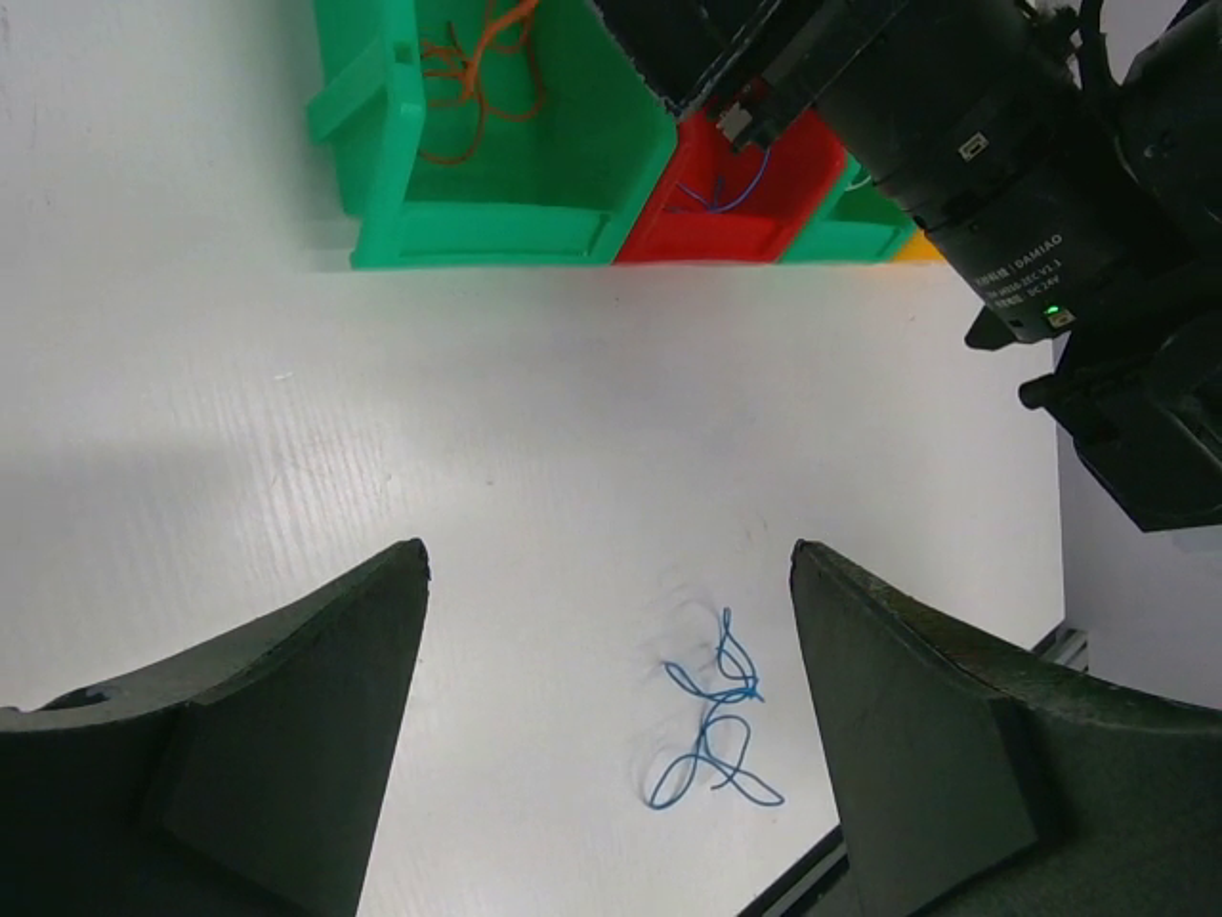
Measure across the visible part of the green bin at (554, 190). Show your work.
Real size: about 13.8 cm
Opposite edges: (312, 134), (674, 134)
Apparent size = 674 - 312 = 362 px
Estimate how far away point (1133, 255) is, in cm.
20.6
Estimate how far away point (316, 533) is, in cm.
28.8
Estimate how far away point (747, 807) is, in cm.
46.4
